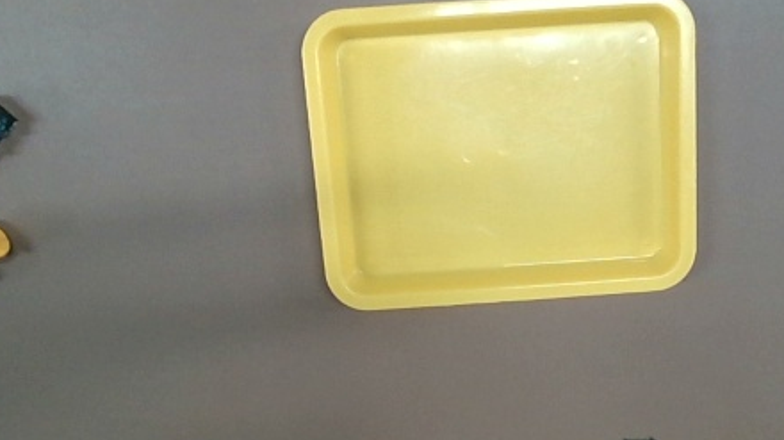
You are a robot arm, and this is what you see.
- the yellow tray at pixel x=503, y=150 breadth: 339mm
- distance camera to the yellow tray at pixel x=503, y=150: 626mm
